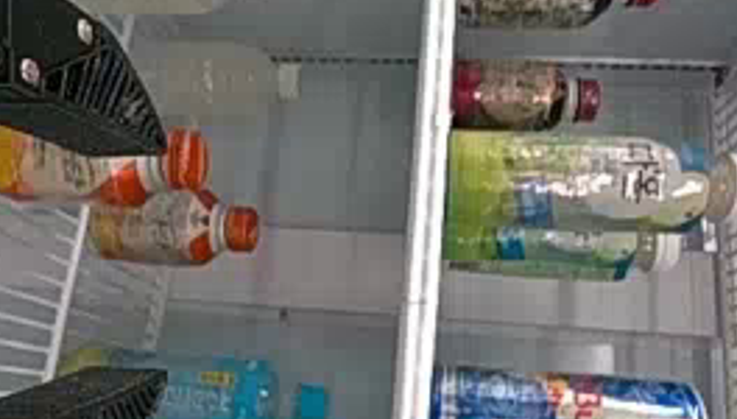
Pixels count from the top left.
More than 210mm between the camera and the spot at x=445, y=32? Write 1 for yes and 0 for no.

1

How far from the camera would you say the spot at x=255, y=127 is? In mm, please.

698mm

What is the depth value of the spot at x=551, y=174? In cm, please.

33.4cm

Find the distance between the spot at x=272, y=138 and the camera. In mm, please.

691mm

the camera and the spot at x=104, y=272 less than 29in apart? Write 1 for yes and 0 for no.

1

